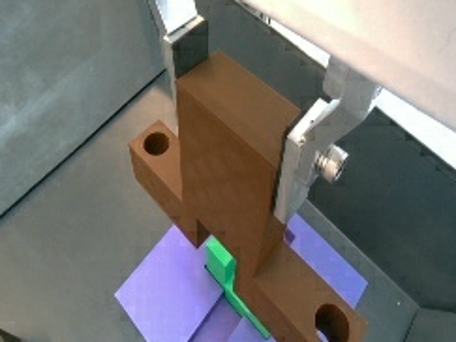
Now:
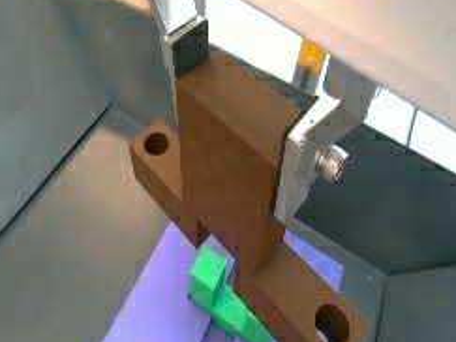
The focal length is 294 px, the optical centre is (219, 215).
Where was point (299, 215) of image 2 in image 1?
[333, 216]
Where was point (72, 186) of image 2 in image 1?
[121, 137]
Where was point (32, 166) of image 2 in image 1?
[90, 110]
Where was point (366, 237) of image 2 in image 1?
[401, 259]
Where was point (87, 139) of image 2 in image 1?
[140, 95]
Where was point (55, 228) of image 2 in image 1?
[102, 171]
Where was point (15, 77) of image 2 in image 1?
[85, 27]
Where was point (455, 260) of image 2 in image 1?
out of view
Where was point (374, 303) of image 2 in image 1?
[397, 329]
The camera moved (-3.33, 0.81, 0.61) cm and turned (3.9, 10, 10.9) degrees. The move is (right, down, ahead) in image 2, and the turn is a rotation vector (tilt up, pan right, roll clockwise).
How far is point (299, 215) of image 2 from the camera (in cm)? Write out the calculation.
In image 1: (333, 216)
Lens distortion: small
Corrected for the turn = (333, 216) rotated by (-3.9, -10, -10.9) degrees = (278, 220)
Shift in x = 278 − 299 = -21 px
Pixels from centre = 278 − 219 = 59 px
Depth = (focal length × move right − pixels from centre × move ahead) / shift = (294 × (-3.33) − 59 × 0.61) / (-21) = (-979.02 − 35.99) / (-21) = -1015.01 / (-21) = 48.3 cm
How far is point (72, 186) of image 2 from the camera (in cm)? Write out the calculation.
In image 1: (121, 137)
Lens distortion: small, but non-square pixels can throw off triangulation
Estimated depth ≈ 47.6 cm
